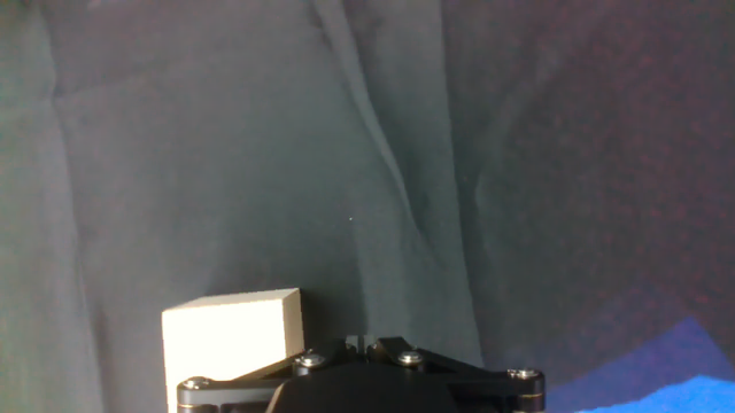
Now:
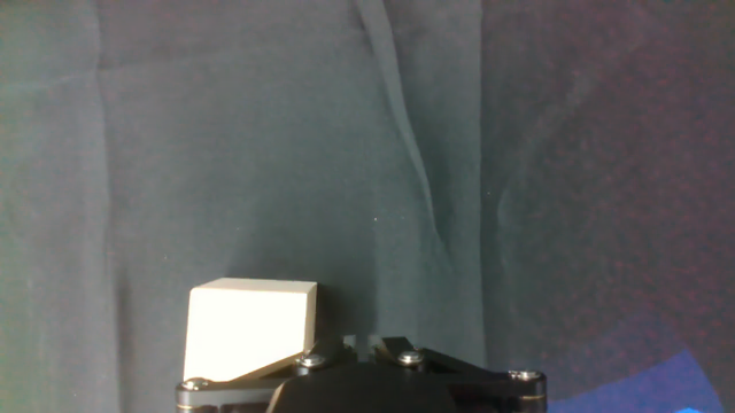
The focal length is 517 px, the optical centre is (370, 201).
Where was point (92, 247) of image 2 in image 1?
[64, 278]
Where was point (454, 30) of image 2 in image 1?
[411, 18]
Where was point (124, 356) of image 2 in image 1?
[107, 387]
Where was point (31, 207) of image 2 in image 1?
out of view
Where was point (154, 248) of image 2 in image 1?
[127, 272]
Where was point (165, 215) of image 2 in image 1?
[136, 237]
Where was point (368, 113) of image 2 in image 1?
[332, 111]
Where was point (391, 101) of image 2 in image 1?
[355, 97]
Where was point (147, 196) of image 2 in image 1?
[115, 220]
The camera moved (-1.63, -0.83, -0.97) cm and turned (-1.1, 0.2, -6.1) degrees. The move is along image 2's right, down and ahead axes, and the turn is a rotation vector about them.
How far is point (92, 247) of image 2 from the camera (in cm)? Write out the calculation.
Match in image 1: (64, 278)
Lens distortion: small
With the camera's turn undone = (64, 278) rotated by (1.1, -0.2, 6.1) degrees = (56, 235)
Disparity in x = 56 − 92 = -36 px
Pixels from centre = 56 − 370 = -314 px
Depth = (focal length × move right − pixels from centre × move ahead) / disparity = (517 × (-1.63) − (-314) × (-0.97)) / (-36) = (-842.71 − 304.58) / (-36) = -1147.29 / (-36) = 31.9 cm
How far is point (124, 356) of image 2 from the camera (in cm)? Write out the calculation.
Match in image 1: (107, 387)
Lens distortion: small
With the camera's turn undone = (107, 387) rotated by (1.1, -0.2, 6.1) degrees = (89, 347)
Disparity in x = 89 − 124 = -35 px
Pixels from centre = 89 − 370 = -281 px
Depth = (focal length × move right − pixels from centre × move ahead) / disparity = (517 × (-1.63) − (-281) × (-0.97)) / (-35) = (-842.71 − 272.57) / (-35) = -1115.28 / (-35) = 31.9 cm
